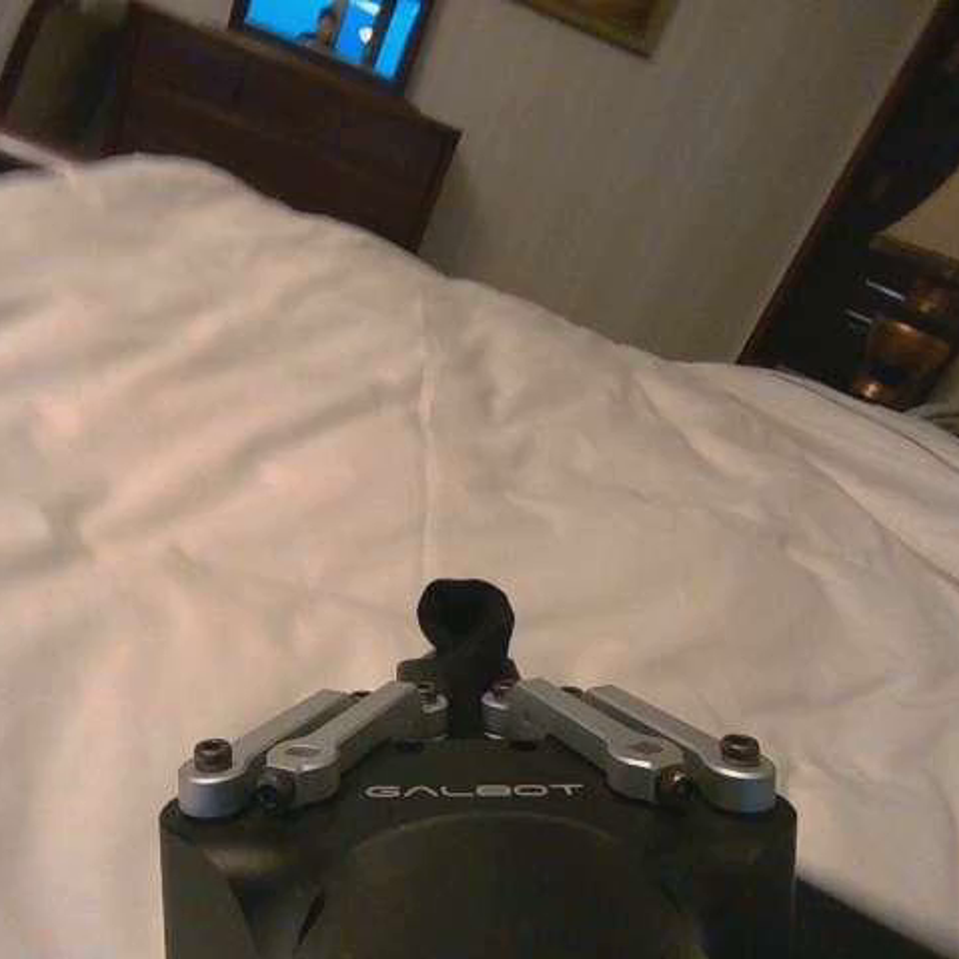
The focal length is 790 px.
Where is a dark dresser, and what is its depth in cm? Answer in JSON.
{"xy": [339, 149], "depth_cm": 267.1}
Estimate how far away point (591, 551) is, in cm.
53.0
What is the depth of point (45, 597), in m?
0.301
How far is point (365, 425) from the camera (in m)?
0.570
